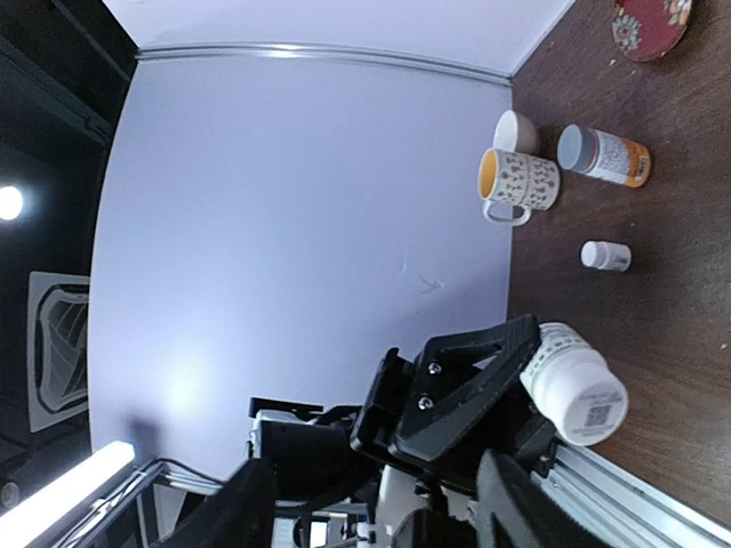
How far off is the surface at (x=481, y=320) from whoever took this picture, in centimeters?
80.5

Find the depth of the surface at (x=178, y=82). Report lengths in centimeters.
78.8

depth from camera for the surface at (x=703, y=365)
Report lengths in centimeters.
26.2

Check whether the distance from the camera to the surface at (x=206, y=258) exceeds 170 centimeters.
no

